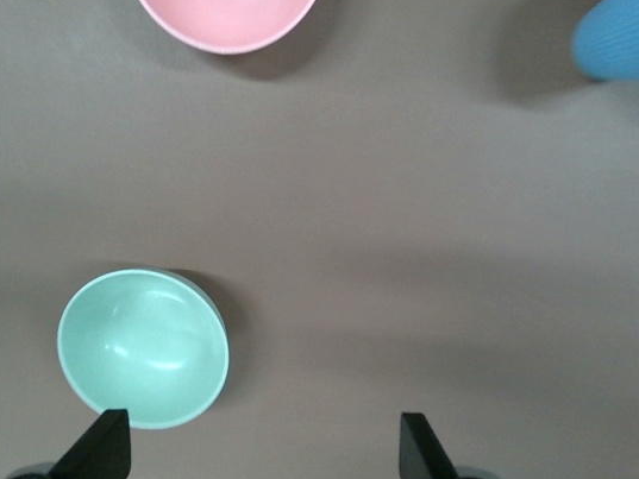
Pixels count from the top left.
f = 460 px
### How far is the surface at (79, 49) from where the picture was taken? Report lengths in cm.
Approximately 35.5 centimetres

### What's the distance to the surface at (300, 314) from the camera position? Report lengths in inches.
Approximately 15.8 inches

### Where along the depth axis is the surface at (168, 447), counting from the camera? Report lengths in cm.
Approximately 43.0 centimetres

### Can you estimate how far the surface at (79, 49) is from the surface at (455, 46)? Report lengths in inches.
Approximately 11.5 inches

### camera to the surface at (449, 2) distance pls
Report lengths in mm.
Approximately 353 millimetres

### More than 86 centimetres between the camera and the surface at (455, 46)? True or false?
False

